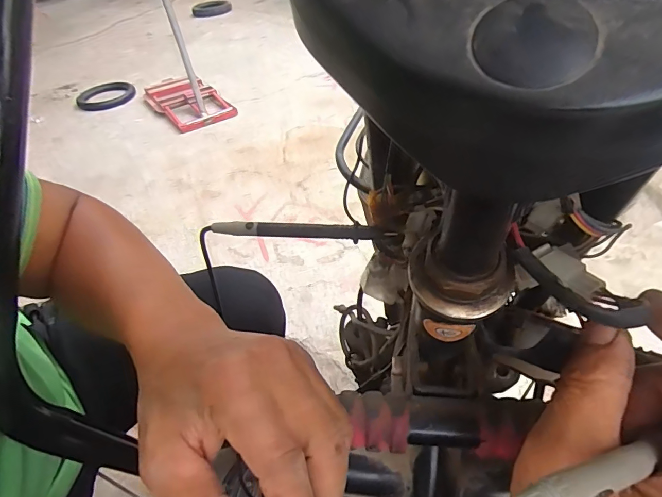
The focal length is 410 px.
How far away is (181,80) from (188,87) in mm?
131

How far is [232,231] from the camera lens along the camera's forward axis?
0.267m

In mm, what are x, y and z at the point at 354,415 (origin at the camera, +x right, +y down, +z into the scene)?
(13, 92, 224)

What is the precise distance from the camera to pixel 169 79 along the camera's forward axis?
223.3 centimetres

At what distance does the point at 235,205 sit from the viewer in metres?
1.475

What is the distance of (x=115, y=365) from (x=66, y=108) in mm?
2210

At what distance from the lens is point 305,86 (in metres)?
2.225

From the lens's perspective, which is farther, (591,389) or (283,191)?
(283,191)

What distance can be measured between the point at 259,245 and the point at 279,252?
73 millimetres

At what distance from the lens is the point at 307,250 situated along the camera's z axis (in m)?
1.257

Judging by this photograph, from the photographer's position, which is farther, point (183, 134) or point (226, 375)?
point (183, 134)

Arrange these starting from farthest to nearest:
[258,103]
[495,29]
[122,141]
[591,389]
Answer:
1. [258,103]
2. [122,141]
3. [591,389]
4. [495,29]

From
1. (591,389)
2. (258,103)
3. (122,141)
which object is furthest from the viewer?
(258,103)

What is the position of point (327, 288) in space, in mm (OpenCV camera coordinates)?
(-9, 112, 1144)

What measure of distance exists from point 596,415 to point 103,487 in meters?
0.974

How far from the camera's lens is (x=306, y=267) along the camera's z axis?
1.213m

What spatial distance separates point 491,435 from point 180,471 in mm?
155

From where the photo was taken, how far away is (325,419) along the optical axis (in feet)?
0.608

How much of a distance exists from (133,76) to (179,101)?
570 mm

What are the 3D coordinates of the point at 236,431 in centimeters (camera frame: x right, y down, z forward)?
(-4.0, 7.6, 17.0)

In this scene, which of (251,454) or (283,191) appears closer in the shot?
(251,454)

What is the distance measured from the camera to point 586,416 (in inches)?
5.98

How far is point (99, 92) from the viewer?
88.82 inches
